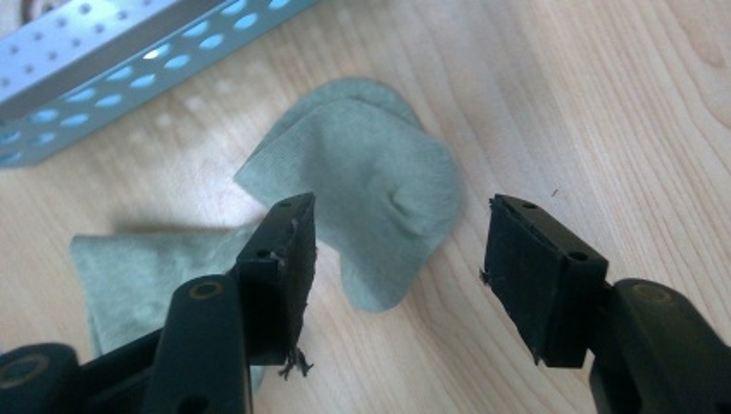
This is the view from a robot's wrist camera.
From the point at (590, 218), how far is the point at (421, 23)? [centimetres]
12.0 centimetres
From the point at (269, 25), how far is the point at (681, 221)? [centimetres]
21.0 centimetres
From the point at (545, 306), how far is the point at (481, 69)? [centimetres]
12.4 centimetres
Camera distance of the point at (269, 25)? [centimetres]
15.2 centimetres
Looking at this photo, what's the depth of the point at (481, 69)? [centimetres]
16.7 centimetres
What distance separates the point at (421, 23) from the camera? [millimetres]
163 millimetres
